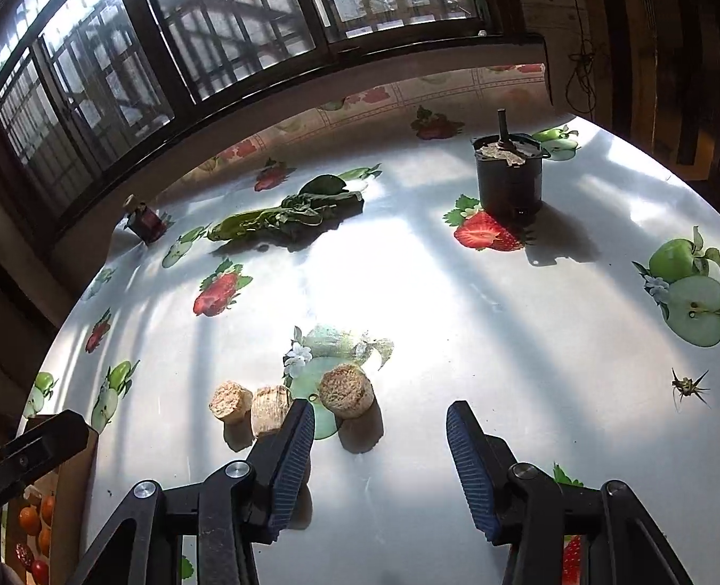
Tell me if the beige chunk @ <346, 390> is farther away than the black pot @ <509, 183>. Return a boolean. false
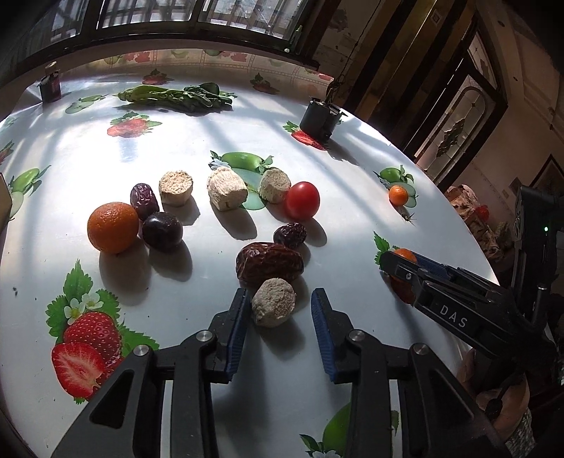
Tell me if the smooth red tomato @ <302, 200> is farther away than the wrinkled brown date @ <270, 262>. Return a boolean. true
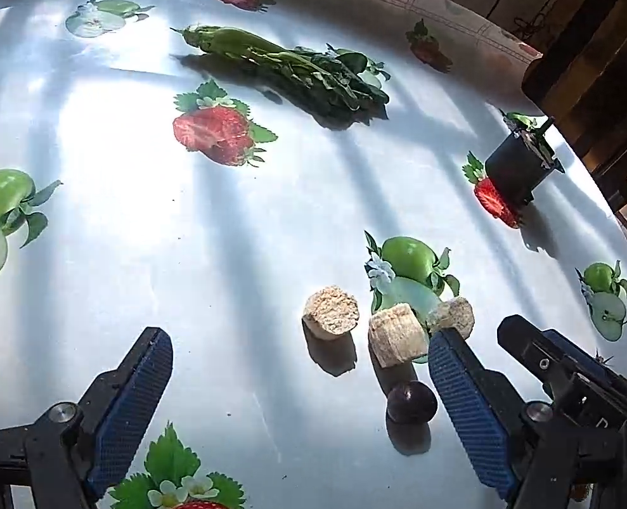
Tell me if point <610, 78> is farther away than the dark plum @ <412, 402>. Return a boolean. true
